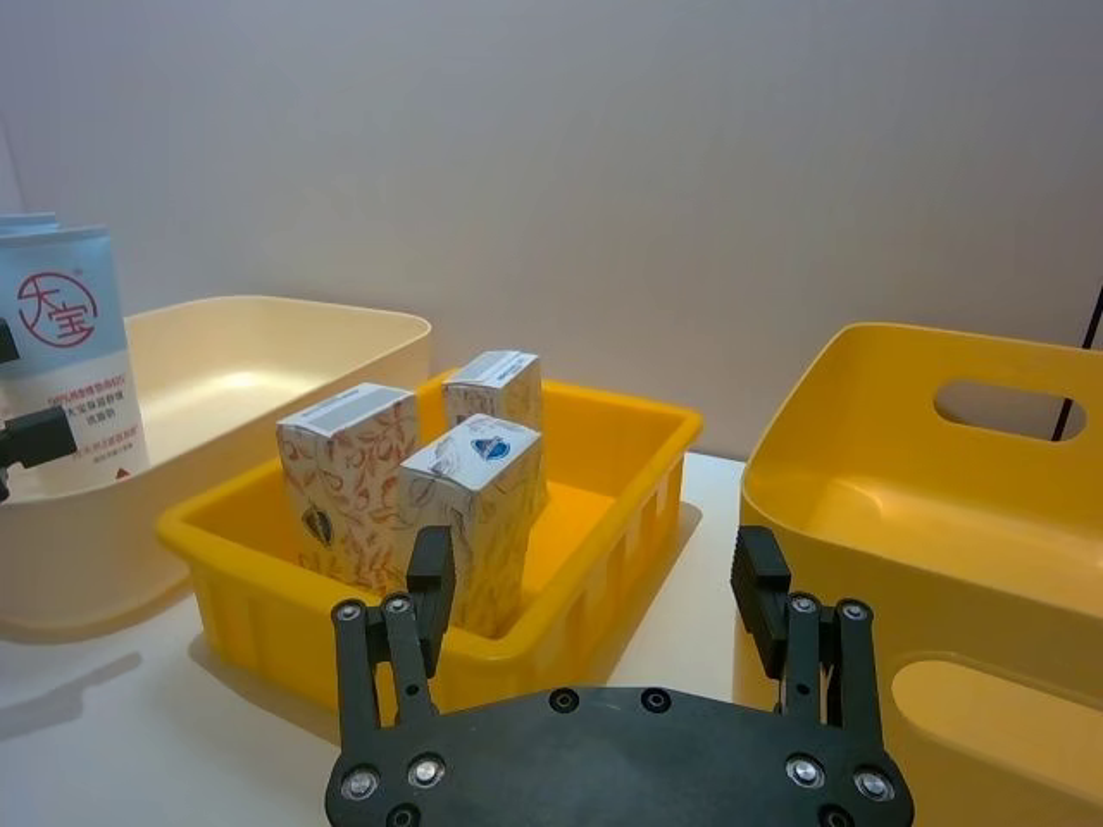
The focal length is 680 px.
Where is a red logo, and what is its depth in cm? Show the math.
Location: (59, 310)
Opposite edges: (57, 273), (57, 347)
Size in the image = 347 − 273 = 74 px
True size ≈ 3.8 cm
Distance from the camera = focal length × true size / size in the image = 680 × 3.8 / 74 = 34.9 cm
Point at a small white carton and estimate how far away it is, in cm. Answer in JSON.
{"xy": [473, 481], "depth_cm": 26.0}
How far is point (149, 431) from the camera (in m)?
0.537
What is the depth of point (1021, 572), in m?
0.389
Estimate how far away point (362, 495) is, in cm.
31.8
